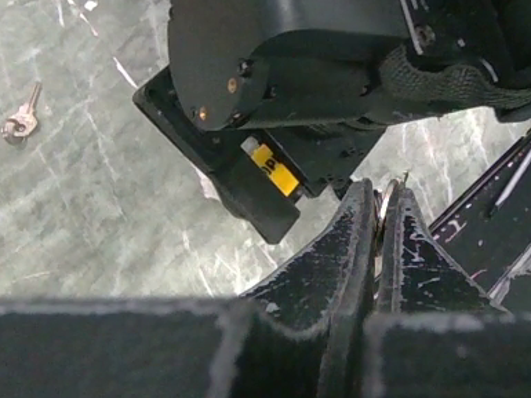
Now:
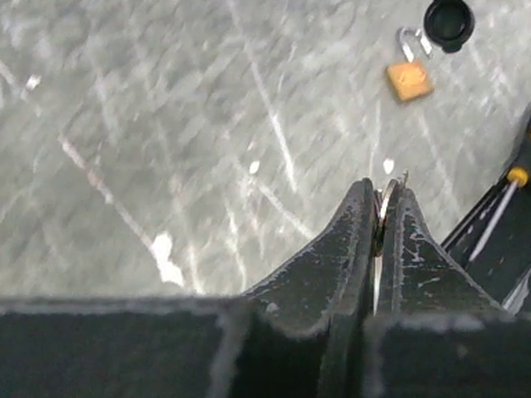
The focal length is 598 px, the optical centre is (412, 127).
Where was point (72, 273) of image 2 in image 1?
[122, 183]
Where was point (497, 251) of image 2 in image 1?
[522, 200]
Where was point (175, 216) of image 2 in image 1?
hidden
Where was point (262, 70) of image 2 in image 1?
hidden
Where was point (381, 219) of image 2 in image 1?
on the gripper
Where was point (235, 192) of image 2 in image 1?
hidden
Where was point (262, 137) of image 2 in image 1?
hidden
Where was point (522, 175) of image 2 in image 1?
out of view
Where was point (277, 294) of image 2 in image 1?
on the gripper
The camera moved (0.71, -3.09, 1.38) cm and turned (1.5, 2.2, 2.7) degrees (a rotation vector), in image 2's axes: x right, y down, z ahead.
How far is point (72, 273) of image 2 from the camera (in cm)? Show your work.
Match in image 1: (122, 183)
Lens distortion: small
With the camera's turn undone = (122, 183) rotated by (-1.5, -2.2, -2.7) degrees = (96, 215)
Shift in y = 215 − 273 = -58 px
Pixels from centre = 215 − 127 = 88 px
Depth = (focal length × move down − pixels from centre × move ahead) / shift = (598 × (-3.09) − 88 × 1.38) / (-58) = (-1847.82 − 121.44) / (-58) = -1969.26 / (-58) = 34.0 cm
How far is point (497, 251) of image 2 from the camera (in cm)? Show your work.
Match in image 1: (522, 200)
Lens distortion: small
With the camera's turn undone = (522, 200) rotated by (-1.5, -2.2, -2.7) degrees = (502, 211)
Shift in y = 211 − 251 = -40 px
Pixels from centre = 211 − 127 = 84 px
Depth = (focal length × move down − pixels from centre × move ahead) / shift = (598 × (-3.09) − 84 × 1.38) / (-40) = (-1847.82 − 115.92) / (-40) = -1963.74 / (-40) = 49.1 cm
